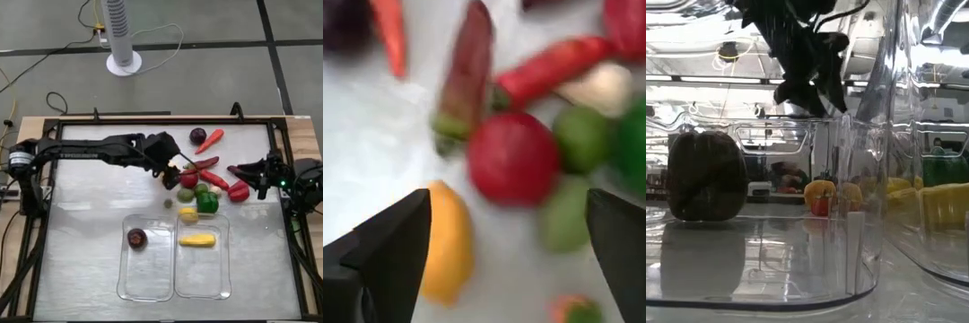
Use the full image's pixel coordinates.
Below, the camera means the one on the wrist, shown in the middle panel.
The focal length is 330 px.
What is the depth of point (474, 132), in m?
0.24
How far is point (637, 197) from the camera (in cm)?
26.6
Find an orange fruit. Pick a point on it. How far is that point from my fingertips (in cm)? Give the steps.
Where the fingertips would meet: at (509, 206), depth ≈ 11.0 cm
Orange fruit: at (439, 242), depth ≈ 20.6 cm
Ahead = object depth − fingertip depth = 20.6 − 11.0 = 9.6 cm
Right of the fingertips ≈ -3.5 cm
Down from the fingertips ≈ 3.9 cm
Straight-line distance = √(ahead² + right² + down²) = √(9.6² + (-3.5)² + 3.9²) = 10.9 cm
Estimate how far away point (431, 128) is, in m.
0.28
